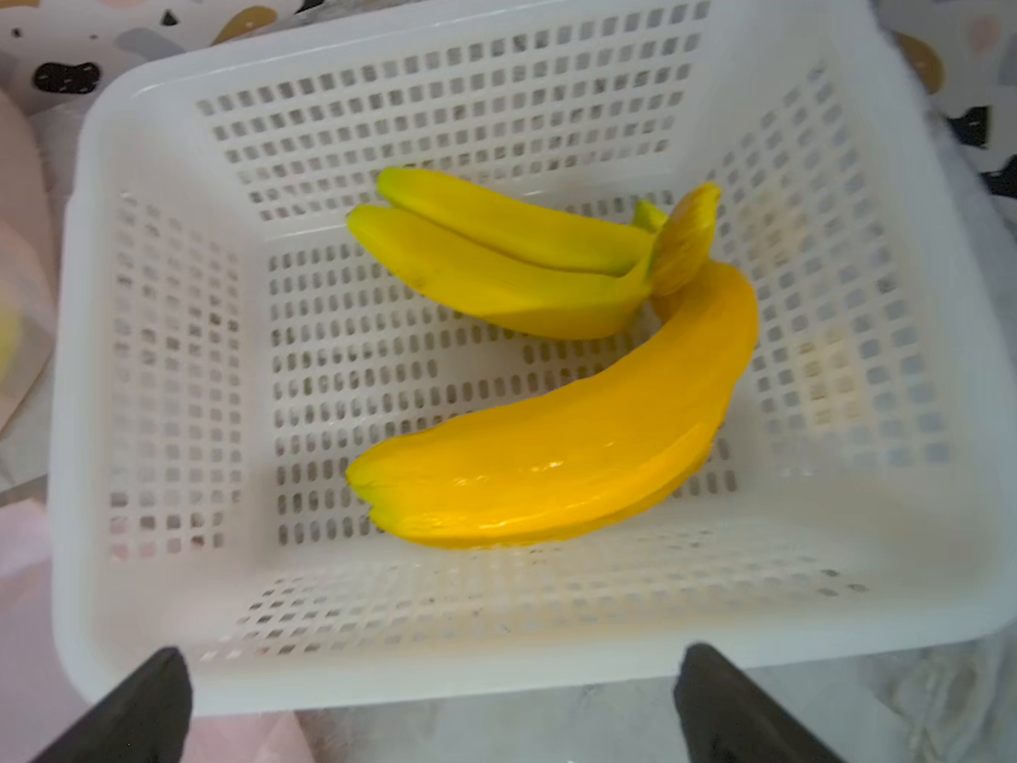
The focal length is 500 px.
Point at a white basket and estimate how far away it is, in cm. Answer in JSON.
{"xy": [1003, 406], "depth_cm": 16.9}
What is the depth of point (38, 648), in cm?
29.3
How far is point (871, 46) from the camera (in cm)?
19.5
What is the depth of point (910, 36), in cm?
34.6
